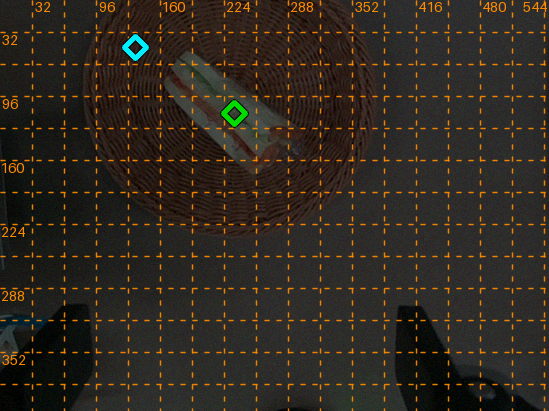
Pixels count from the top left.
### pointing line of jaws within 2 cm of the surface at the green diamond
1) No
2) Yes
1)

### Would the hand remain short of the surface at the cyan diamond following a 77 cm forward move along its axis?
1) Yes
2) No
2)

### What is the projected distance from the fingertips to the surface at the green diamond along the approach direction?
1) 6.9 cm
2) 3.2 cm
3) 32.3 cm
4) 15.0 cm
3)

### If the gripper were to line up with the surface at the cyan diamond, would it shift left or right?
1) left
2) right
1)

